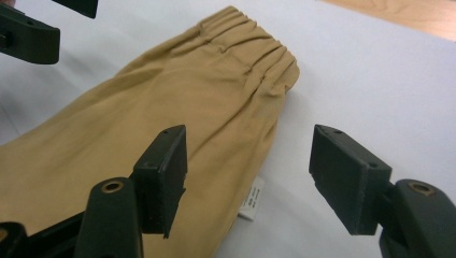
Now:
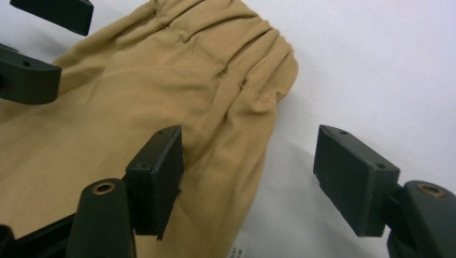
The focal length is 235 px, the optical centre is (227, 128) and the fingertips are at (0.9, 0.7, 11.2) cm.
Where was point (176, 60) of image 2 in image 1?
[217, 64]
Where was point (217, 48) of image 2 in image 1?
[245, 57]
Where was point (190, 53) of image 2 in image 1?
[226, 59]
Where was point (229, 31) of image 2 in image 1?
[253, 46]
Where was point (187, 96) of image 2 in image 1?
[225, 85]
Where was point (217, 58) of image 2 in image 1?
[245, 63]
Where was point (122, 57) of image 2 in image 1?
[175, 62]
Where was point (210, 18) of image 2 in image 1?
[240, 38]
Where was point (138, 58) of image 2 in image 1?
[188, 62]
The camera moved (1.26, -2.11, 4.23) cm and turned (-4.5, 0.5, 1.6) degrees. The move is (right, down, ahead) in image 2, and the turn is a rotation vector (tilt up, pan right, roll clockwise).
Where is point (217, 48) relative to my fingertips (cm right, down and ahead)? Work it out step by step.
In image 1: (245, 57)
Lens distortion: small
Corrected for the turn = (245, 57) rotated by (4.5, -0.5, -1.6) degrees = (241, 36)
Disparity in x = 241 - 217 = 24 px
Pixels from centre = 241 - 227 = 14 px
Depth = (focal length · move right - pixels from centre · move ahead) / disparity = (235 · 1.26 - 14 · 4.23) / 24 = (296.1 - 59.22) / 24 = 236.88 / 24 = 9.9 cm
Right of the camera = (x - centre x) · depth / focal length = (217 - 227) · 9.9 / 235 = -0.4 cm
Down from the camera = (y - centre y) · depth / focal length = (48 - 128) · 9.9 / 235 = -3.4 cm
Offset = (right, down, depth) - fingertips = (-0.4, -3.4, 9.9) - (0.9, 0.7, 11.2) = (-1.3, -4.1, -1.3) cm
If I closed now, would that point be between the fingertips? no
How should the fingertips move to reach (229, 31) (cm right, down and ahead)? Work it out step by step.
In image 1: (253, 46)
Lens distortion: small
Corrected for the turn = (253, 46) rotated by (4.5, -0.5, -1.6) degrees = (249, 24)
Disparity in x = 249 - 229 = 20 px
Pixels from centre = 249 - 227 = 22 px
Depth = (focal length · move right - pixels from centre · move ahead) / disparity = (235 · 1.26 - 22 · 4.23) / 20 = (296.1 - 93.06) / 20 = 203.04 / 20 = 10.2 cm
Right of the camera = (x - centre x) · depth / focal length = (229 - 227) · 10.2 / 235 = 0.1 cm
Down from the camera = (y - centre y) · depth / focal length = (31 - 128) · 10.2 / 235 = -4.2 cm
Offset = (right, down, depth) - fingertips = (0.1, -4.2, 10.2) - (0.9, 0.7, 11.2) = (-0.8, -4.9, -1.0) cm
If I closed now, would that point be between the fingertips? no
